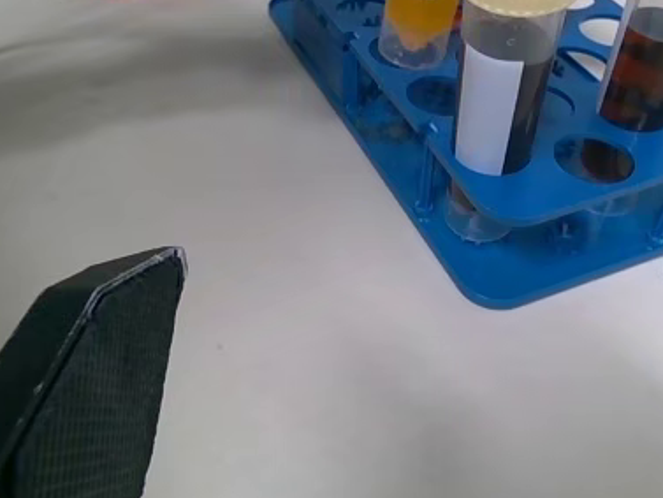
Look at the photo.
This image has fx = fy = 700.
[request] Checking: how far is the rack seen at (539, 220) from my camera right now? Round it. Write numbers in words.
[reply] Twenty-two centimetres
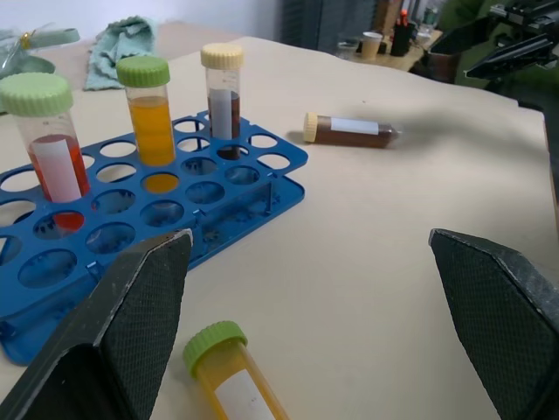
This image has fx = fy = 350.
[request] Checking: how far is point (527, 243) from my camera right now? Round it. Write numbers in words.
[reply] Twenty-nine centimetres
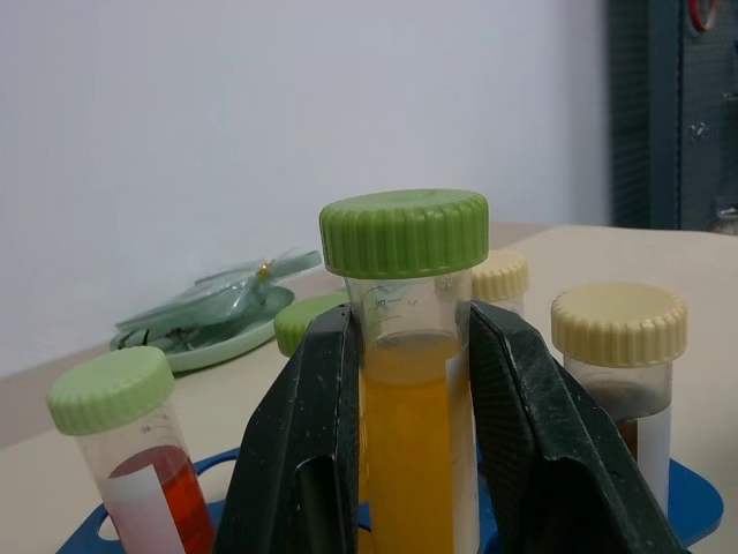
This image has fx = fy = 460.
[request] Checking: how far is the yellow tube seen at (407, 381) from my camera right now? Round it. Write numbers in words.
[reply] Nine centimetres
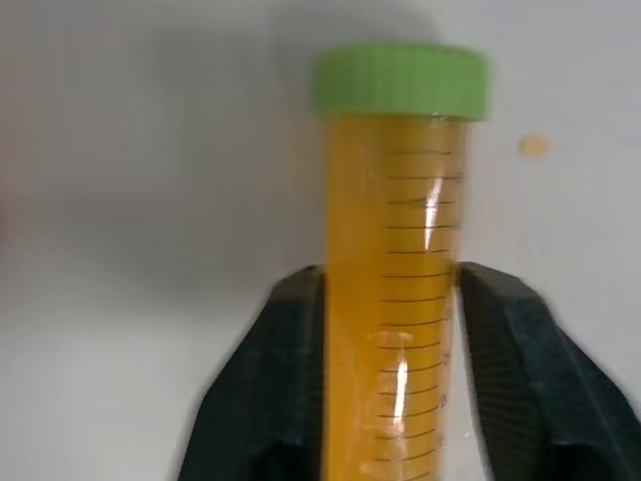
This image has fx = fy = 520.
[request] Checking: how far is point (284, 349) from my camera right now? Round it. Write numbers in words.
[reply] Seven centimetres
